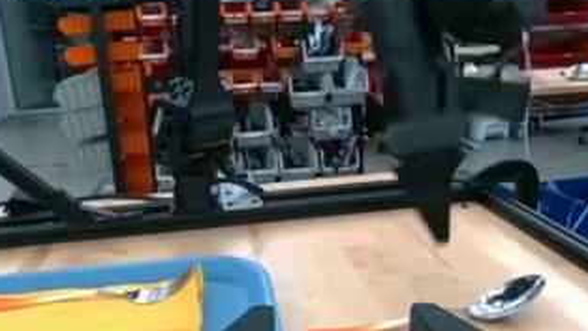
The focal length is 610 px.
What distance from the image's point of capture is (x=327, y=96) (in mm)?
2294

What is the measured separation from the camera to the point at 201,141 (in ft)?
2.359

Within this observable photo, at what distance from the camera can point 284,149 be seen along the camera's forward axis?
2302 mm

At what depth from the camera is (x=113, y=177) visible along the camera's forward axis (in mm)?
2564

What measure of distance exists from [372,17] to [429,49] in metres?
0.054

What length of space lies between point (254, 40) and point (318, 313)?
1.845 metres

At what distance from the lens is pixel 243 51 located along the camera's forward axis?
2.260 metres

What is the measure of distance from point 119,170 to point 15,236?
185.5 centimetres

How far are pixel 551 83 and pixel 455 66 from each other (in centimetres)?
230.5

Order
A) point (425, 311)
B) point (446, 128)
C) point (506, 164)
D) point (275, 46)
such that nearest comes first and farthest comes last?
1. point (425, 311)
2. point (446, 128)
3. point (506, 164)
4. point (275, 46)

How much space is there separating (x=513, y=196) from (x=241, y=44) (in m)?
1.617

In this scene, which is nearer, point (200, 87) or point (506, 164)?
point (200, 87)

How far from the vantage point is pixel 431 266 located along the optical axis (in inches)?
24.09

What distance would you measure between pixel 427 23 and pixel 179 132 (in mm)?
349

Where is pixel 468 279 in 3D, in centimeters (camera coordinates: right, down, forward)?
(16.6, 10.9, 57.6)

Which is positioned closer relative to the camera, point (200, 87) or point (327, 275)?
point (327, 275)

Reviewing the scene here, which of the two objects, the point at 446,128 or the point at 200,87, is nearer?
the point at 446,128

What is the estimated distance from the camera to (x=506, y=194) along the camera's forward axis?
792 millimetres

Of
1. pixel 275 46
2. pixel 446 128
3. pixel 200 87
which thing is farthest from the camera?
pixel 275 46

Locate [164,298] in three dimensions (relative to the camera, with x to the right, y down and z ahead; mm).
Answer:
(-119, 121, 545)

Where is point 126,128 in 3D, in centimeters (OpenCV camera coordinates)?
(-69.9, -15.0, 254.7)

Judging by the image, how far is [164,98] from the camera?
74.3 centimetres

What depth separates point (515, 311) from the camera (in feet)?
1.650
